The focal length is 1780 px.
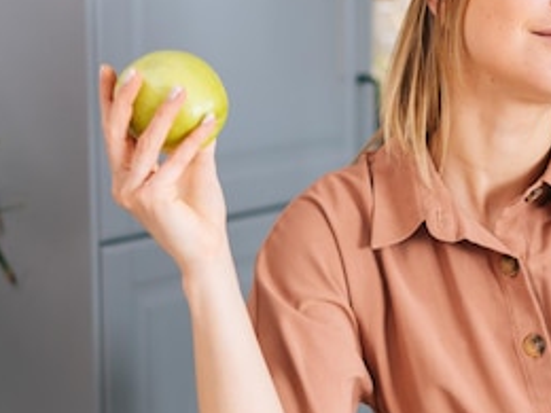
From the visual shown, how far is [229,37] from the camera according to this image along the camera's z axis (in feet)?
8.70

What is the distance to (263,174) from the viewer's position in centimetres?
273

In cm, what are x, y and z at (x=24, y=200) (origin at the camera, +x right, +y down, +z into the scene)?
(-34, -1, 245)

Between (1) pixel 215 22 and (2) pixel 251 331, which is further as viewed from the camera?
(1) pixel 215 22

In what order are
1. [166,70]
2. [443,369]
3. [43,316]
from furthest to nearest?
[43,316]
[443,369]
[166,70]

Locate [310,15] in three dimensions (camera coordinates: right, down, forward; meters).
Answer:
(0.06, -0.30, 2.82)

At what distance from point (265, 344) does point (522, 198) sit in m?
0.31

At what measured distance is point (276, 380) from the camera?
1.67 metres

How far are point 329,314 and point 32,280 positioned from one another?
84cm

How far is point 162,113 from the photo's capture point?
4.54 ft

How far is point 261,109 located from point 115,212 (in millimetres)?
389

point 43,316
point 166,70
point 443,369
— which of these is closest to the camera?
point 166,70

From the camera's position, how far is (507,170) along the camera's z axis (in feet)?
6.01

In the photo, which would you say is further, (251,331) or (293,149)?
(293,149)

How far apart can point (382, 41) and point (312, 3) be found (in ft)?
3.94

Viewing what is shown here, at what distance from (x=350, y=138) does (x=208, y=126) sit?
60.9 inches

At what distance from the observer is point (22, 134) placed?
245 centimetres

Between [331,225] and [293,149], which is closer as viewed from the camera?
[331,225]

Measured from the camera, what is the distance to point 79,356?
244cm

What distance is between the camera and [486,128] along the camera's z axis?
183cm

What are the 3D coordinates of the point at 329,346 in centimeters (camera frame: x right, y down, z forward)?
(5, 13, 170)

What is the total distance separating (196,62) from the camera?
1.44m

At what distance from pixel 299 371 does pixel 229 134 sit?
103 centimetres
